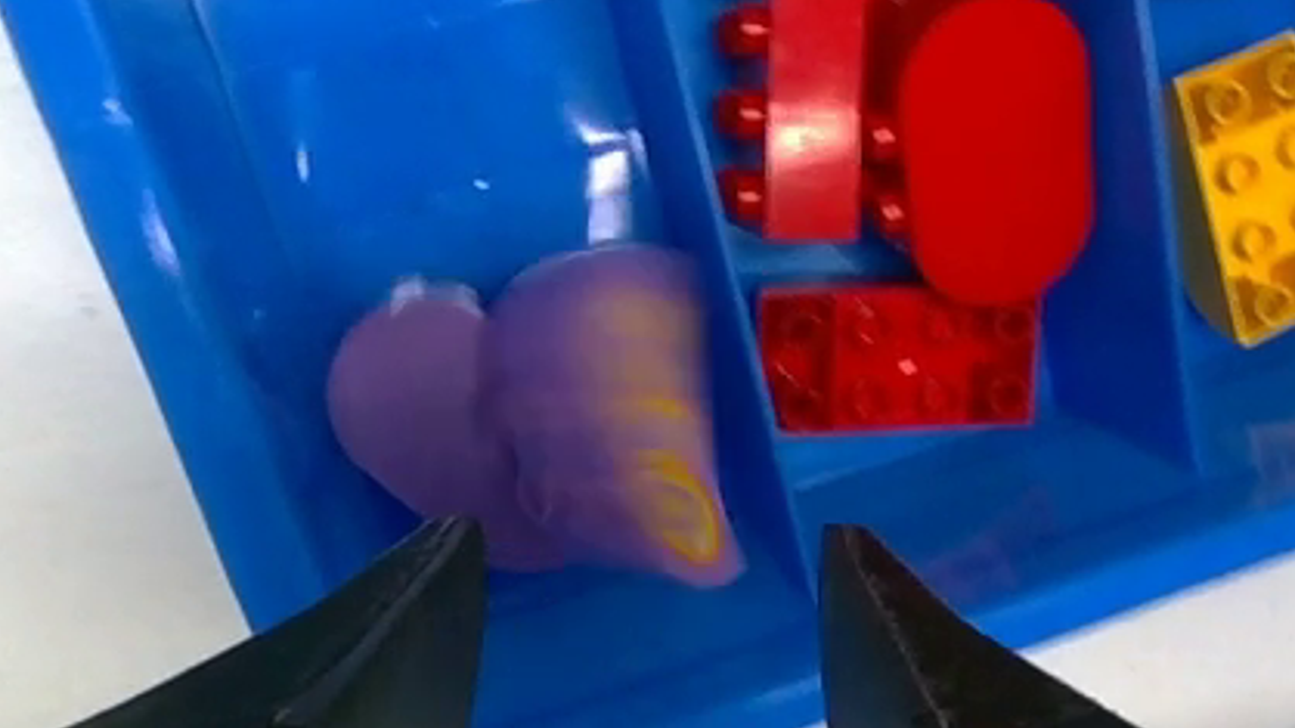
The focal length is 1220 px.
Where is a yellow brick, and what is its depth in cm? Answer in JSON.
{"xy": [1265, 261], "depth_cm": 27.5}
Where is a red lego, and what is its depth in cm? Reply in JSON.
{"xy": [859, 354], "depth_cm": 26.0}
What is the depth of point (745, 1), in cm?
25.0
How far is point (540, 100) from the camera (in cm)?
25.2
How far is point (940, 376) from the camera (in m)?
0.264
